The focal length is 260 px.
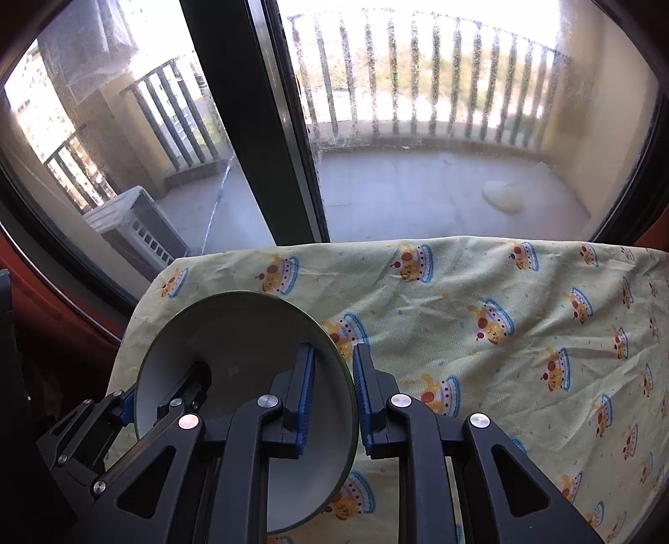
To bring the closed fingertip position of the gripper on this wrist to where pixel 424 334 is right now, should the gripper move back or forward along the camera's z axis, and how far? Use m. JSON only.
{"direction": "forward", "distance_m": 0.048}

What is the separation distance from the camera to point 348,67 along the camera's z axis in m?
0.238

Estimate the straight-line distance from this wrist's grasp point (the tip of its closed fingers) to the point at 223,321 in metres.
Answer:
0.065

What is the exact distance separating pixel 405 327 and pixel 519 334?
9.8cm

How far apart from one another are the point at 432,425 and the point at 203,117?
6.934ft

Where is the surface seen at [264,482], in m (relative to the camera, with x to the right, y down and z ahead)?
(-0.018, 0.052, 0.053)

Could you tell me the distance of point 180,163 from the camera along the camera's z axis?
1.735 m

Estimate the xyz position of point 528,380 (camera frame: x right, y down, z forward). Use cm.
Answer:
(14.9, 7.1, 14.5)

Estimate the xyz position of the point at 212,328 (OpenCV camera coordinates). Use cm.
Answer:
(-6.9, 2.4, 13.6)

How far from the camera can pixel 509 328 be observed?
166 millimetres

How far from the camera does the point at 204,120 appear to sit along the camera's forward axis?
1446mm

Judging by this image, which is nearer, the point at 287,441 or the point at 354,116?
the point at 287,441

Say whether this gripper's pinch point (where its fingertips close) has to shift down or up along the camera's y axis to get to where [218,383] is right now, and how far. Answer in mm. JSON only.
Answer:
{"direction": "down", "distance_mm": 22}

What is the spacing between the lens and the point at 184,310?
0.131 meters

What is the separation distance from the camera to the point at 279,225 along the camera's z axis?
0.382 meters

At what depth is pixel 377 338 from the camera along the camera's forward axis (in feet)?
0.594

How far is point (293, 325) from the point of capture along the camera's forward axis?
4.85 inches

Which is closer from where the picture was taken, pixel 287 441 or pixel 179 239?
pixel 287 441

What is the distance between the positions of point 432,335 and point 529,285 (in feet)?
0.358

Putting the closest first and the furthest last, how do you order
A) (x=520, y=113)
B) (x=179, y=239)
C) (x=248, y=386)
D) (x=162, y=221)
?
(x=248, y=386), (x=520, y=113), (x=162, y=221), (x=179, y=239)

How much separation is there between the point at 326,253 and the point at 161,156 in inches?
90.84

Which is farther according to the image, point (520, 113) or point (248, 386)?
point (520, 113)

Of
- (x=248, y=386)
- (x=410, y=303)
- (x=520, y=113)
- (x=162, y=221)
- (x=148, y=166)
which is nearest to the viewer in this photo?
(x=248, y=386)

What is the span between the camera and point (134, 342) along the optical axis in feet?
0.619

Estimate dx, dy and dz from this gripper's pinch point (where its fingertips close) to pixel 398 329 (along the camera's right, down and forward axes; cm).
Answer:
(4.7, -0.5, 5.2)

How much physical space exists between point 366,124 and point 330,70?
0.320 ft

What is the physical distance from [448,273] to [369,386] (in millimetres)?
146
